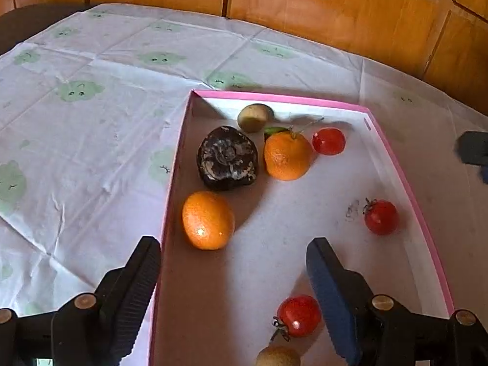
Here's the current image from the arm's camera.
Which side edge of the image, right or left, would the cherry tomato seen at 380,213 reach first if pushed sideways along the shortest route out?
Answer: right
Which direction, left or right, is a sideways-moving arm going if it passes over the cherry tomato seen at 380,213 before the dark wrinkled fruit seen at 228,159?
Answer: left
